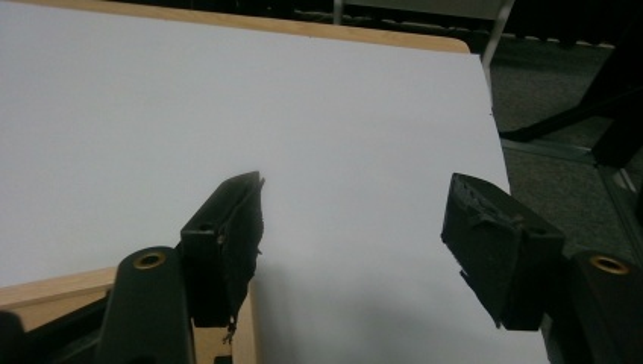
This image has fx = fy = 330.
Query: What is the direct line distance between the point at (x=519, y=108) and the point at (x=442, y=44)?
A) 1.165 m
B) 1.639 m
Result: A
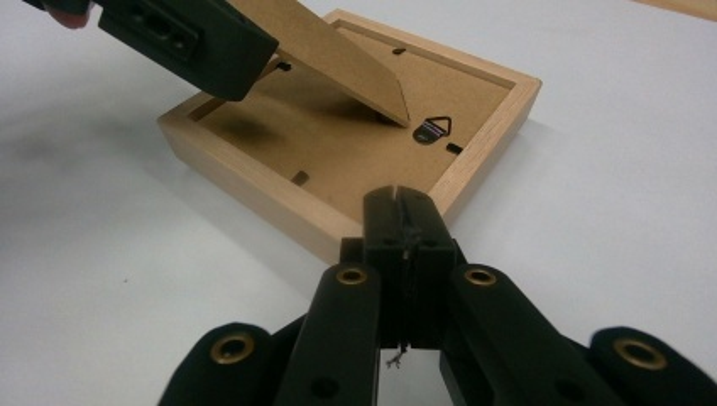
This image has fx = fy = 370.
Query: What is the direct line distance between the point at (x=555, y=154) and the point at (x=611, y=180)?
A) 0.026 m
B) 0.016 m
Result: A
